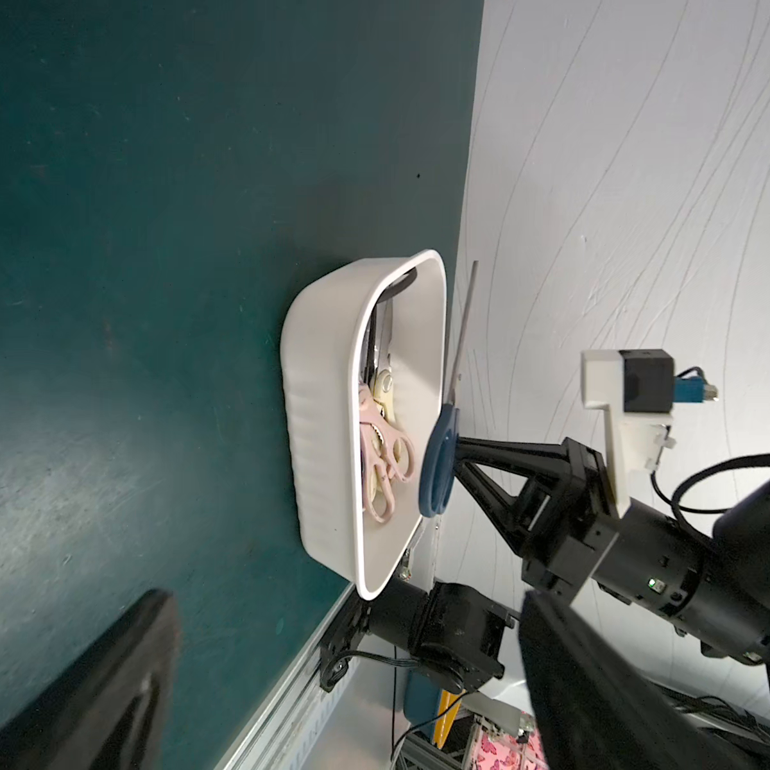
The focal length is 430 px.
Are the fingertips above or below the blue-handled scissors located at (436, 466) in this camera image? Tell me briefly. The fingertips appear below the blue-handled scissors located at (436, 466) in the camera image.
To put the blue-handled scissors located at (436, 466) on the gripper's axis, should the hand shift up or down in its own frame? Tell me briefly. The gripper should go down.
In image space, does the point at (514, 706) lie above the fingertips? No.
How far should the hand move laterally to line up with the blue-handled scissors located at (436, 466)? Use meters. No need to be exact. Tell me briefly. Looks like 0.06 metres to the right.
